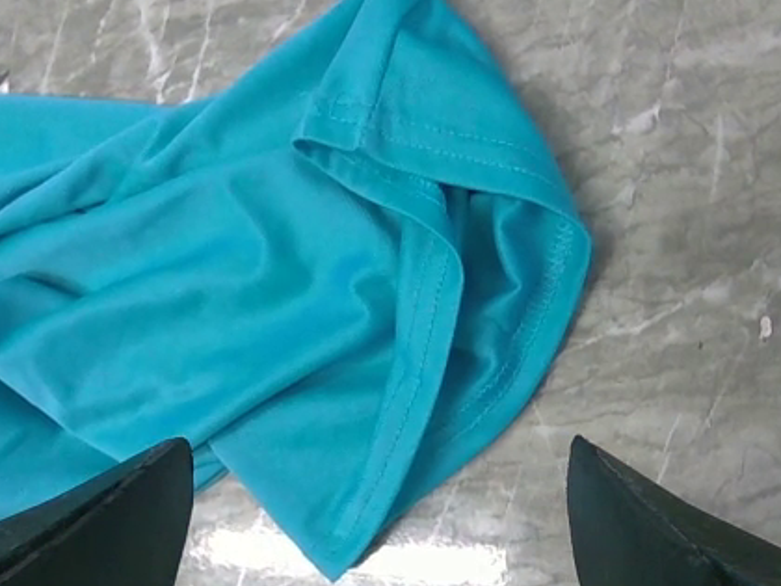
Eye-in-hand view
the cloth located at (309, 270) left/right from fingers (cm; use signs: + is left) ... +3
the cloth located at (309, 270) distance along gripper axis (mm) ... 134
